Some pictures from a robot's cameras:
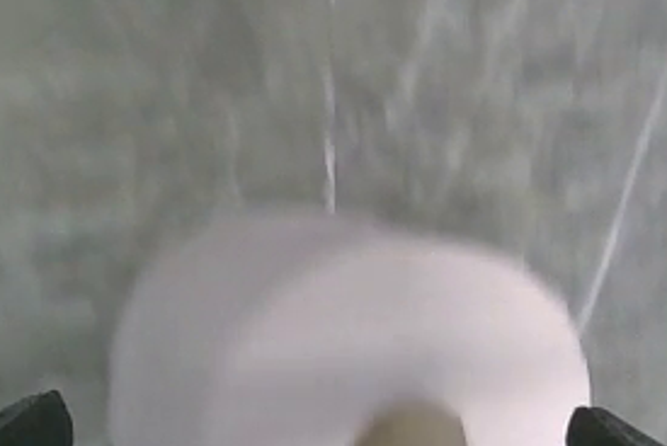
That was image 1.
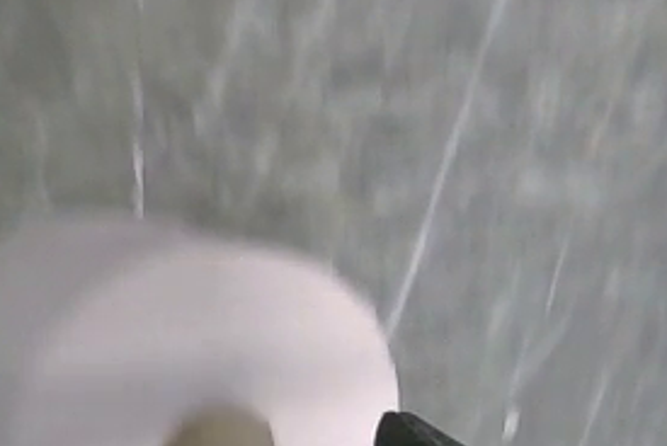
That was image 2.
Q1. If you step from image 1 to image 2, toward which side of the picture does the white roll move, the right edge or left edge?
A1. left edge

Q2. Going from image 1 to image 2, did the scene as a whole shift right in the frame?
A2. no

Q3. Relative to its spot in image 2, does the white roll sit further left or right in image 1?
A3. right

